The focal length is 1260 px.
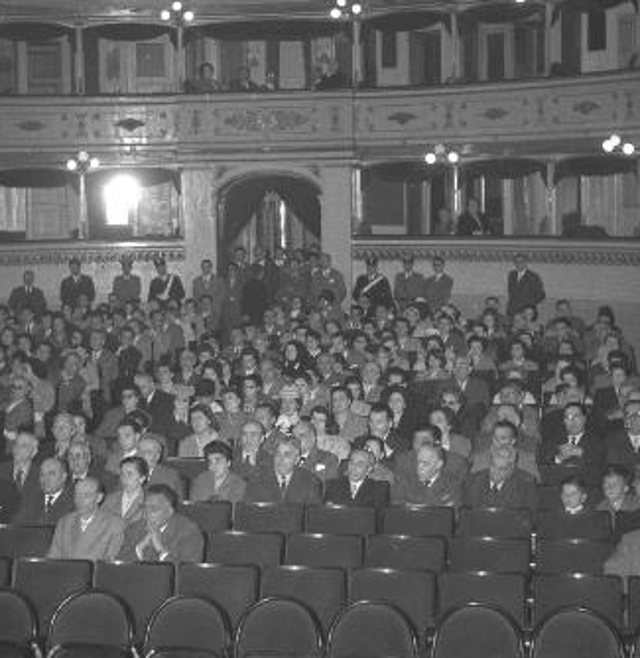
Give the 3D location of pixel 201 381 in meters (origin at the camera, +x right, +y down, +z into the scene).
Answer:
(-1.04, 0.46, 11.07)

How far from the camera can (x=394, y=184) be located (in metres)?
19.1

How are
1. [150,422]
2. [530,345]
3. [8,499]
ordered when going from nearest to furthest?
[8,499] → [150,422] → [530,345]

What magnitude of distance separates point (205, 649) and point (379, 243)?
12169mm

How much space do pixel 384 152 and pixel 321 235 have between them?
5.07 ft

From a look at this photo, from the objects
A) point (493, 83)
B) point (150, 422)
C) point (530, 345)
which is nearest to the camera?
point (150, 422)

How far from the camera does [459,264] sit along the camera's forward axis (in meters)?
17.7

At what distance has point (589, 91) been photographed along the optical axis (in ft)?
55.2

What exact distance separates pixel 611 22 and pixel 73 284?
8241 millimetres

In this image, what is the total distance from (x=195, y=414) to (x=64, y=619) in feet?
8.74

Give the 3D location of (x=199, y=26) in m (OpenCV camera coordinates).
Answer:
(-1.86, -4.68, 19.40)

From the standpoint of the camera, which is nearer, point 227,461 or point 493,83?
point 227,461

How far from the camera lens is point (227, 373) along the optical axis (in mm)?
11469

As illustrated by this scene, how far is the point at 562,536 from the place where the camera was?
8.00 m

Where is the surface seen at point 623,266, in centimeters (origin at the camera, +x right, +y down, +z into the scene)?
(378, -78, 1586)

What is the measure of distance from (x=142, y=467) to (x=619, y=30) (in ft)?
39.1

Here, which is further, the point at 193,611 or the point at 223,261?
the point at 223,261

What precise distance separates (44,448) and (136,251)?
902 cm

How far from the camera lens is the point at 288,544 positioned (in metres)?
7.91

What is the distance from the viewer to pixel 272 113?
60.9 ft

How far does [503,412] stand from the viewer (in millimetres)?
9572

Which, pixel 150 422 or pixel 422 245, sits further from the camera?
pixel 422 245

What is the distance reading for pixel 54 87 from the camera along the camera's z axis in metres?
19.5
